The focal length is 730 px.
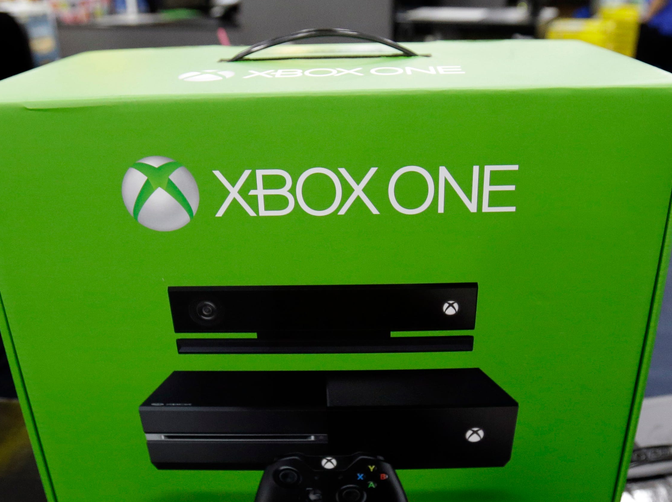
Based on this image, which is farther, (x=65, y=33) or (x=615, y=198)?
(x=65, y=33)

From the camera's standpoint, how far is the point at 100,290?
46 cm

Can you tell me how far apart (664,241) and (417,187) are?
154mm

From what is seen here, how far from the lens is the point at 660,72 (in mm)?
431

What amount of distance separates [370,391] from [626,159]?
215mm

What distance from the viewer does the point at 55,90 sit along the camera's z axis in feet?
1.42

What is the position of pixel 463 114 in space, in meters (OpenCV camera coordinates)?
(0.07, -0.07, 0.41)

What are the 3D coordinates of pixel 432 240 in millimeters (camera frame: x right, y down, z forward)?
(58, -6, 443)

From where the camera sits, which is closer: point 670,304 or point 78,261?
point 78,261

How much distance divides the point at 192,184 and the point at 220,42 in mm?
1549

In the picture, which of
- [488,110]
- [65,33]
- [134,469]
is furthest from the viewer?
[65,33]

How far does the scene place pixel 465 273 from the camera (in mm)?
451

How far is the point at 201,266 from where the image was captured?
448 mm

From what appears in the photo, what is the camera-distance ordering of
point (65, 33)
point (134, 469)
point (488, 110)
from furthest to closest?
point (65, 33), point (134, 469), point (488, 110)

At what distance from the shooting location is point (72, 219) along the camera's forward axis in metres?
0.44

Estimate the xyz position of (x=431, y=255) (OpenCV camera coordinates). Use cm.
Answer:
(6, 0, 45)

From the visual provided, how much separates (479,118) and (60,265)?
0.26 m

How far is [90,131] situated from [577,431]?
37 centimetres

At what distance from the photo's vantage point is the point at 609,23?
4047 millimetres

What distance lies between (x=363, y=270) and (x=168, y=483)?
8.6 inches

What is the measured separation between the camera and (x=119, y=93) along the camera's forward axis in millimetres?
423

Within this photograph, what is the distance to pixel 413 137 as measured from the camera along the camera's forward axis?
1.36 ft

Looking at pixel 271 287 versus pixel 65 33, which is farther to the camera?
pixel 65 33
